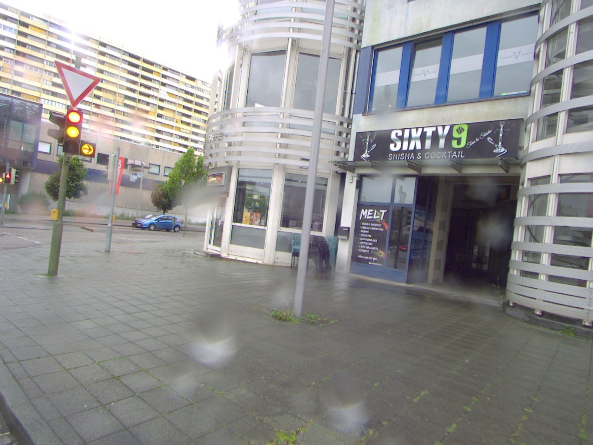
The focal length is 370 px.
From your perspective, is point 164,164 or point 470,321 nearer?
point 470,321

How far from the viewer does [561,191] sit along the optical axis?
6646 millimetres

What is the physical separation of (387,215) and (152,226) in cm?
2612

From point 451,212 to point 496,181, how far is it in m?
1.94

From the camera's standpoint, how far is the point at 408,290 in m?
9.39

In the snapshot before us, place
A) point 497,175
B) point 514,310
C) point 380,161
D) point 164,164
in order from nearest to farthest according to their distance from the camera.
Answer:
point 514,310, point 497,175, point 380,161, point 164,164

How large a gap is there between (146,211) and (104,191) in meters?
6.45

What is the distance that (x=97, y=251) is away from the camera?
1207cm

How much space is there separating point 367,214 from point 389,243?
46.1 inches

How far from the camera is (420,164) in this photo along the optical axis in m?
10.3

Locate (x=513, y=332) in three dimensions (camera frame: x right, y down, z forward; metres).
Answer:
(3.61, 1.75, 6.04)

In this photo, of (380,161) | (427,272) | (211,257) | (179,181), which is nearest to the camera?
(380,161)

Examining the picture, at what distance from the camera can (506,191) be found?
45.8ft

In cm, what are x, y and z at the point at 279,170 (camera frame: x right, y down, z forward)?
(-58, -168, 1243)

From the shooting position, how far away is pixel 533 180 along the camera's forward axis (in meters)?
7.38

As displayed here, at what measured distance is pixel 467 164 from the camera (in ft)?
31.4

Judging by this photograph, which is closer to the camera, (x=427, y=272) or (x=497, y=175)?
(x=497, y=175)

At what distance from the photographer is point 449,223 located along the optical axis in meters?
12.5

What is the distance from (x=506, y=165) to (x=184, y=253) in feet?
35.9

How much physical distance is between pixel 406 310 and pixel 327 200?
20.4 feet

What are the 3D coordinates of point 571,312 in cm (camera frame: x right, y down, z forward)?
(474, 149, 629)

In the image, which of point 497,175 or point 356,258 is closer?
point 497,175

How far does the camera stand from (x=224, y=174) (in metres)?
13.2
